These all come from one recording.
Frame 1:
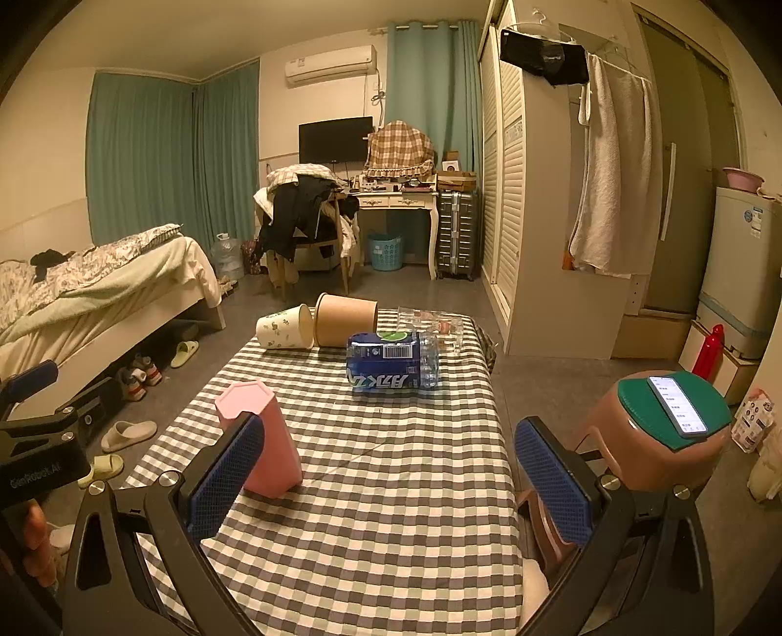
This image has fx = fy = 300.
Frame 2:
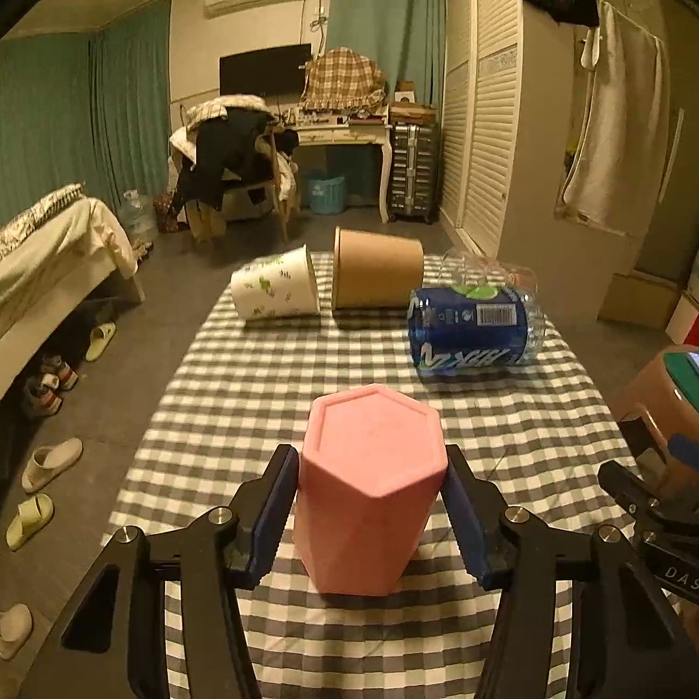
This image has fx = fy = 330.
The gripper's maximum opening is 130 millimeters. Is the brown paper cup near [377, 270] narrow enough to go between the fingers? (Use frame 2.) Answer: yes
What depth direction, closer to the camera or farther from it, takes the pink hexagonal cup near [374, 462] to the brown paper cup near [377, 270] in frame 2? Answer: farther
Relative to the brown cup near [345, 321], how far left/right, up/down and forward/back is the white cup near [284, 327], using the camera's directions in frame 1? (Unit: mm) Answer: left by 96; down by 9; forward by 2
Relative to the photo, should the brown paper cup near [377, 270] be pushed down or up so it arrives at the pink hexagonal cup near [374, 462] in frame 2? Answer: down
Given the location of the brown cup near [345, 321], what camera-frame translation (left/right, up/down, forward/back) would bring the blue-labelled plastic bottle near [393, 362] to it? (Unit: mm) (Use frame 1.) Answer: left by 71; up by 51; forward by 87
